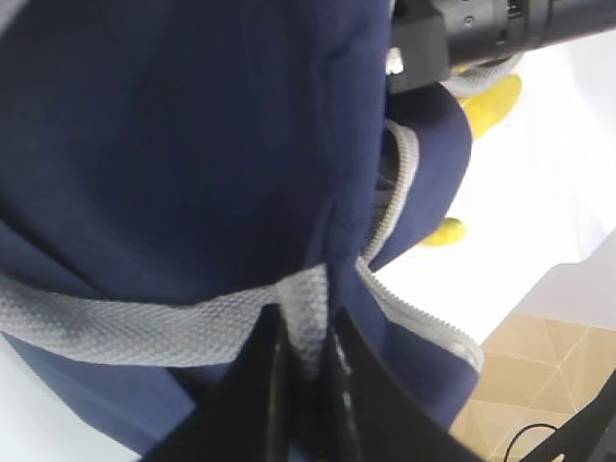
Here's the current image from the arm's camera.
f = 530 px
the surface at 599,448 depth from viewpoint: 0.55 m
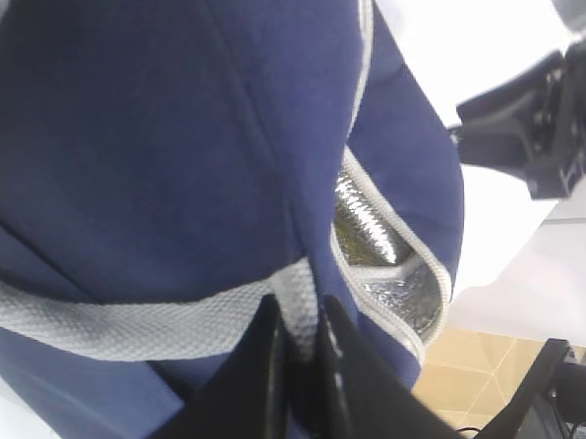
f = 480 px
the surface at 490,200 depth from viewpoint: 0.53 m
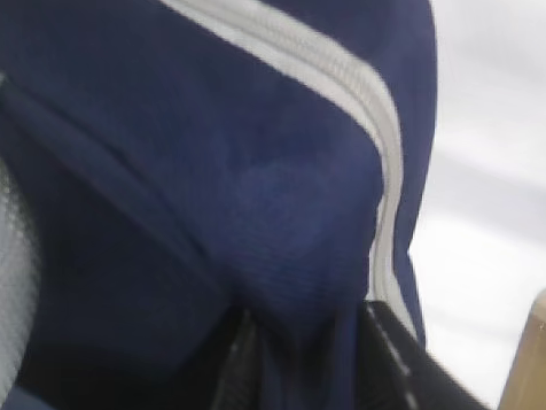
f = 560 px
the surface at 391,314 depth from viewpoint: 0.11 m
